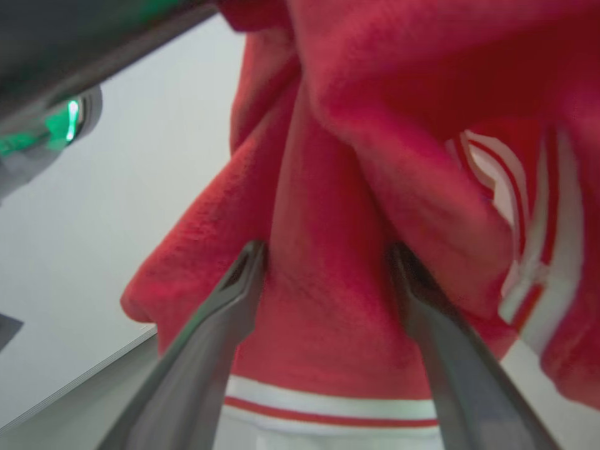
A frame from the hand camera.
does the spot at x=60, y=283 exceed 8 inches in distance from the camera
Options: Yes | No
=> Yes
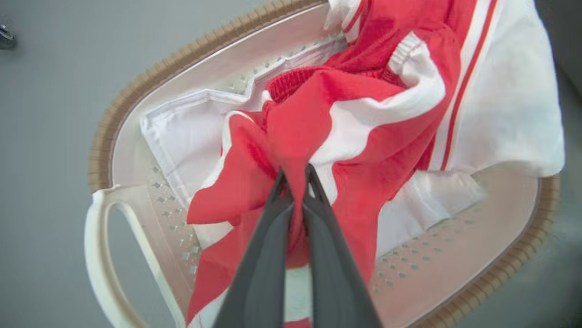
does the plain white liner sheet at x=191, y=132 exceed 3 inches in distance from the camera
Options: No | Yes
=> Yes
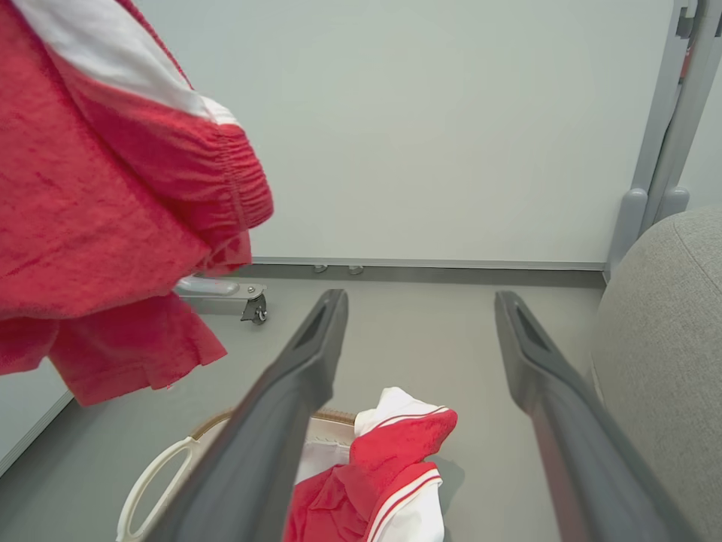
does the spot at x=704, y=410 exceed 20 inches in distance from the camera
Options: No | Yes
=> No
